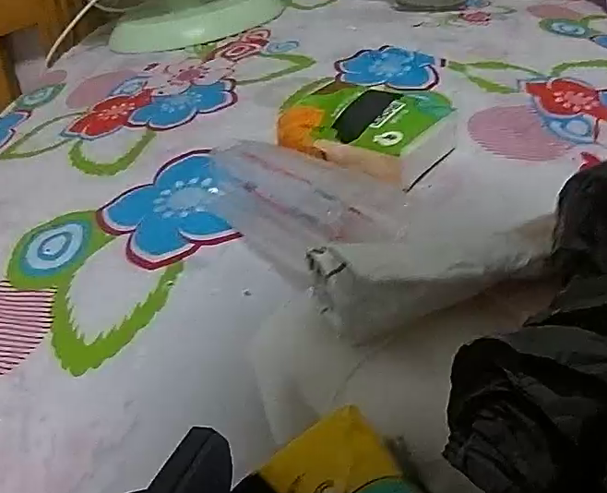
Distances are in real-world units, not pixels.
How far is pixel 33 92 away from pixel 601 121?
1.455 ft

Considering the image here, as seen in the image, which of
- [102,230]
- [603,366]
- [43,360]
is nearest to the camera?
[603,366]

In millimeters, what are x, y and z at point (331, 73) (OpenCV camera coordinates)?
(16, -116, 370)

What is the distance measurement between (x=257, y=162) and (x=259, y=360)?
10.8 centimetres

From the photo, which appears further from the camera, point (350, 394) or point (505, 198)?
point (505, 198)

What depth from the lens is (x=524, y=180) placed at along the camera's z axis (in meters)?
0.243

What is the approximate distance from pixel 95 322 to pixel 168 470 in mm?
123

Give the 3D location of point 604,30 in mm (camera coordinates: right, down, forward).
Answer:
(255, -198, 425)

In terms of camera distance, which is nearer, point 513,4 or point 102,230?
point 102,230

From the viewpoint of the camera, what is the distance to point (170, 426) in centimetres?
16.3

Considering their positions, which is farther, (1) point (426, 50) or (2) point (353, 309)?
(1) point (426, 50)

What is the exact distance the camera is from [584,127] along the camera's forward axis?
27.7 centimetres

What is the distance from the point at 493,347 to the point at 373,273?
0.043 metres

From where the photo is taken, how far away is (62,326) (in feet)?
0.675

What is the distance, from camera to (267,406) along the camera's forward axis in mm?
151

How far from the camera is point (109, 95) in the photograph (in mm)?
399

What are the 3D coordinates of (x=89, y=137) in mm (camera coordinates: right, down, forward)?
(-139, -70, 343)

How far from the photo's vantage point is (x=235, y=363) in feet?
0.591

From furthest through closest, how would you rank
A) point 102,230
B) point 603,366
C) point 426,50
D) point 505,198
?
point 426,50 → point 102,230 → point 505,198 → point 603,366

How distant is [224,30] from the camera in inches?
18.69

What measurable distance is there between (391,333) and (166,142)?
0.718 ft

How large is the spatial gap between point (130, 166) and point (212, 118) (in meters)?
0.062

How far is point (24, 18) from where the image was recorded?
0.588 m
